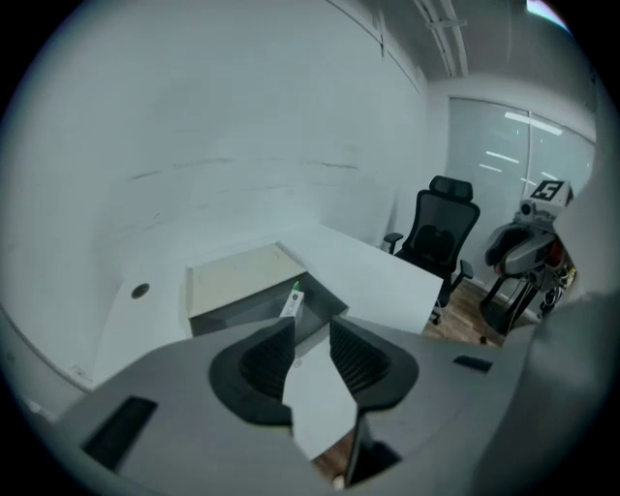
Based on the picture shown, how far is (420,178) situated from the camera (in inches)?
52.27

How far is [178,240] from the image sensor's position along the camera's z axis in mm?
368

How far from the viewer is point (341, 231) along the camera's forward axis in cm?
85.5

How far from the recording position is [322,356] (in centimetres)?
19.0

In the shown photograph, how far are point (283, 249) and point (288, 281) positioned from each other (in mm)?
95

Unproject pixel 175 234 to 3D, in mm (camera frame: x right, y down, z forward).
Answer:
(-423, -40, 356)

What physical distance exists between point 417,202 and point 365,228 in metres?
0.495

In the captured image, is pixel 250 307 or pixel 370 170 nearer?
pixel 250 307

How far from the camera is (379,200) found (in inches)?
38.56

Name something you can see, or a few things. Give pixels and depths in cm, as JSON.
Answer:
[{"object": "package", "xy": [293, 303], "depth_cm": 20.6}, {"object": "container", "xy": [239, 280], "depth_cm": 23.7}]

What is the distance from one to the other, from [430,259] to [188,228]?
1.422 metres

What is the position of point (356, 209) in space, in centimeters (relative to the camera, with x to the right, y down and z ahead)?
(27.0, -23.3, 85.9)

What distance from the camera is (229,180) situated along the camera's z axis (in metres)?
0.408

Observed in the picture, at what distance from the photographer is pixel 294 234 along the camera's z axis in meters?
0.593

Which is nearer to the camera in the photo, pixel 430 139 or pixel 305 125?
pixel 305 125

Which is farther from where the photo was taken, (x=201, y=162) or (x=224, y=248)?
(x=224, y=248)

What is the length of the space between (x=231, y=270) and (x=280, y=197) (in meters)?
0.377

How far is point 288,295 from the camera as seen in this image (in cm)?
29.1
